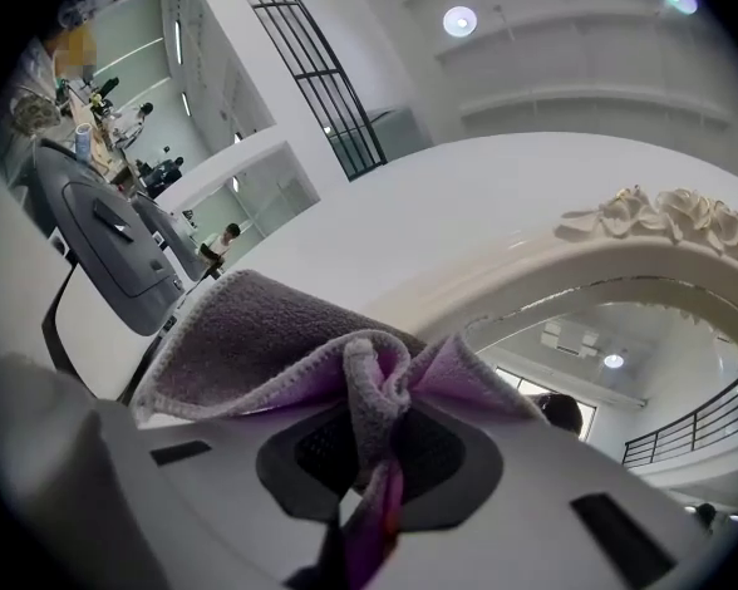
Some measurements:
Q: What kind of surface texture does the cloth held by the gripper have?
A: It has a soft, fuzzy, towel-like texture.
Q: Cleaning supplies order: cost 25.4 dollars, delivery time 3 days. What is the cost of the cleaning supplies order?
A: The cleaning supplies order costs 25.4 dollars.
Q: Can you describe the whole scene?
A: A gripper is holding a grey and purple cloth in front of an ornate, cream-framed mirror. Behind it is a bright indoor space with white walls, ceiling lights and black railings. People and a cluttered work area can be seen in the background on the left.
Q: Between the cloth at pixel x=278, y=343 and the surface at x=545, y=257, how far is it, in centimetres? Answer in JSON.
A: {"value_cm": 16}
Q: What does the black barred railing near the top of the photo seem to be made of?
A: It seems to be made of black-painted metal.
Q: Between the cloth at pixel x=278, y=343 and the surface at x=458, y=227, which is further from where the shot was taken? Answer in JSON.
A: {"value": "surface at x=458, y=227"}
